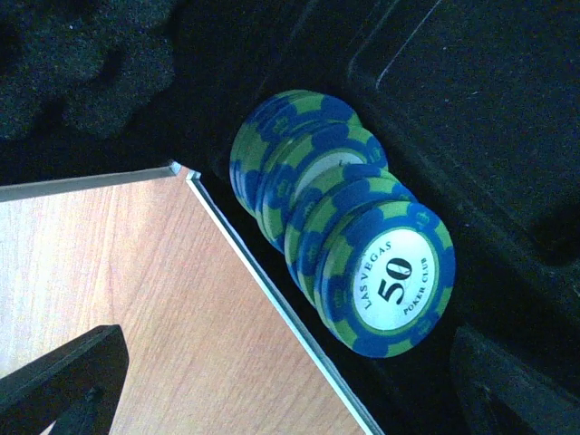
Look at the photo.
Question: What's the left-right and up-down distance between where the gripper is pointing and the chip at <390, 265>? Use cm. Digits only. Positive means right and down.
Answer: [2.4, -2.7]

